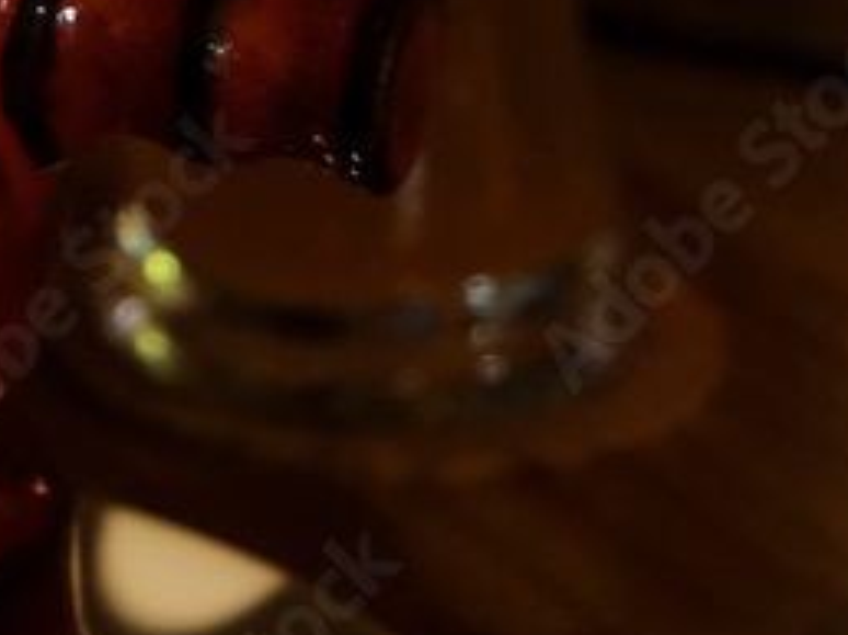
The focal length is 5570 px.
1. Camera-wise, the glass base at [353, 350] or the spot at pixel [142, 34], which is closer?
The spot at pixel [142, 34] sits closer.
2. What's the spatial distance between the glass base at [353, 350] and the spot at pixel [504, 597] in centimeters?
approx 6.4 cm
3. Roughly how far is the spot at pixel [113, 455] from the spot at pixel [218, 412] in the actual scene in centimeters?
Somewhere around 1.9 cm.
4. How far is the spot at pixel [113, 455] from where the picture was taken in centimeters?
The camera is 70.1 cm from the spot at pixel [113, 455].
